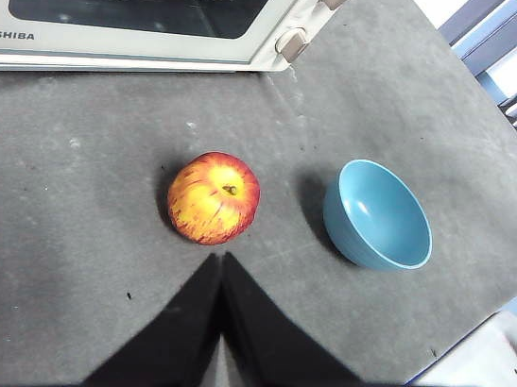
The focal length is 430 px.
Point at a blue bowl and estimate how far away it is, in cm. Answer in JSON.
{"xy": [377, 213], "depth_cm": 48.9}
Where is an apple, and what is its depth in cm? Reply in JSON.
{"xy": [213, 199], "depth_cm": 33.1}
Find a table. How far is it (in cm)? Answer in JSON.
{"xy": [55, 236], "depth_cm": 31.6}
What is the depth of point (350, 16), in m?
0.813
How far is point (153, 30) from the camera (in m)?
0.388
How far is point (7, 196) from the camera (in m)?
0.314
